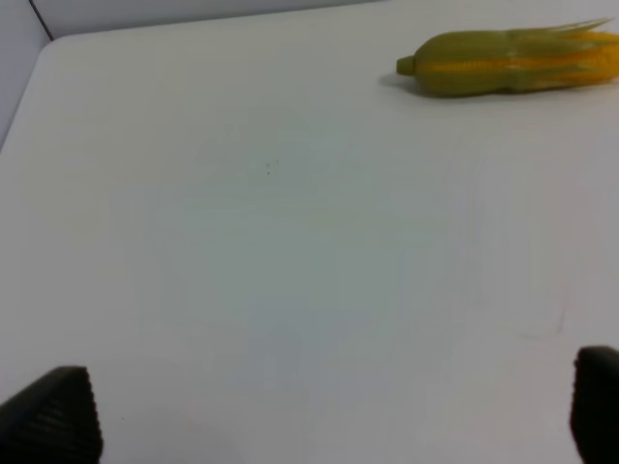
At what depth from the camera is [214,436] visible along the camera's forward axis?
0.364 metres

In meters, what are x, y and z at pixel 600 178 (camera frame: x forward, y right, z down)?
(0.472, 0.227, -0.046)

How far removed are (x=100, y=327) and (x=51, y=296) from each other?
0.164ft

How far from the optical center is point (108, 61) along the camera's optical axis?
612 mm

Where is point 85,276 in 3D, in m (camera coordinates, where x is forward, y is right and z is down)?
(0.444, -0.172, 0.031)

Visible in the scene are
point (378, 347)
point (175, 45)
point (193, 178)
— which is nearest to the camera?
point (378, 347)

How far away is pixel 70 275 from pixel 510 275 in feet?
1.067

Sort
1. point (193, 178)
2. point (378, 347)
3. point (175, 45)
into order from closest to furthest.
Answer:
point (378, 347)
point (193, 178)
point (175, 45)

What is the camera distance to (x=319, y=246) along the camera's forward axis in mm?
451

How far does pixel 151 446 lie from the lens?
362 mm

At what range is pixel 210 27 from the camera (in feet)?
2.110

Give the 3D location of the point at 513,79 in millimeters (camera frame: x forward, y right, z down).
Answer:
(512, 171, -135)

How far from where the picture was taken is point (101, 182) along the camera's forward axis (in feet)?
1.654

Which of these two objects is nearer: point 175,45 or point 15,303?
point 15,303

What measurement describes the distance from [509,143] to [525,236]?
10.1 centimetres

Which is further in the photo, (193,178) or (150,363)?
(193,178)

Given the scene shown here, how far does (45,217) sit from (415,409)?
0.328m

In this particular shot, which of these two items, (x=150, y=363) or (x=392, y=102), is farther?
(x=392, y=102)

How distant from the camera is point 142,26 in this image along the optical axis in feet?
2.162

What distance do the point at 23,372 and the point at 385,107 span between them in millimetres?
366

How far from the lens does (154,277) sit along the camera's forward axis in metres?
0.440

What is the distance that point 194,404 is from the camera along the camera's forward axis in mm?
377

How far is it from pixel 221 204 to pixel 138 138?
0.385 ft
